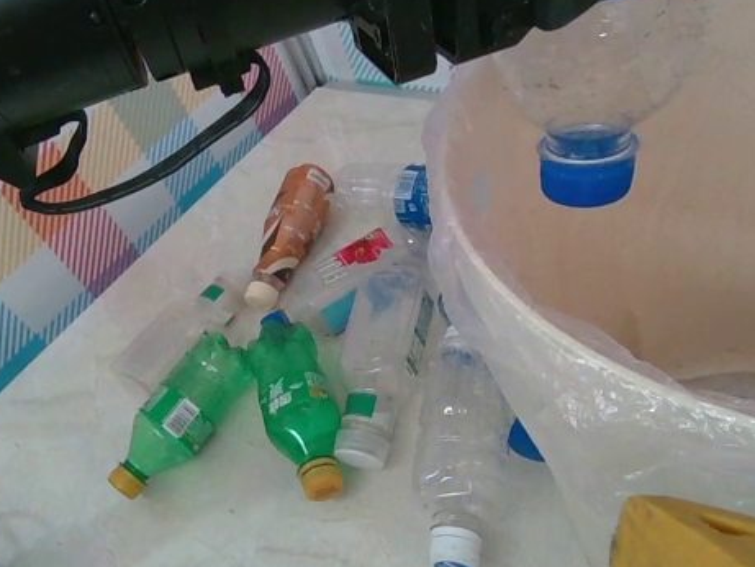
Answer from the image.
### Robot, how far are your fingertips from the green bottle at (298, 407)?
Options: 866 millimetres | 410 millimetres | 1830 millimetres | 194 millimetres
410 millimetres

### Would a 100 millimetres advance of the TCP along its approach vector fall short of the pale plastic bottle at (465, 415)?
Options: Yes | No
Yes

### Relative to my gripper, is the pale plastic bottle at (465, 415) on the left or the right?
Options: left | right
right

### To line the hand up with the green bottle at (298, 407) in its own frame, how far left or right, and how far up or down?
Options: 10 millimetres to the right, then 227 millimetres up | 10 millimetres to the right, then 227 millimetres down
10 millimetres to the right, then 227 millimetres down

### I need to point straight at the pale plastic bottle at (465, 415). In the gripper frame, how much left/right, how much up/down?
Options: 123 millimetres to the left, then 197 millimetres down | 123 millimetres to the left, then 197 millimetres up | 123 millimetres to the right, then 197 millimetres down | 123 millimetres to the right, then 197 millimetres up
123 millimetres to the right, then 197 millimetres down

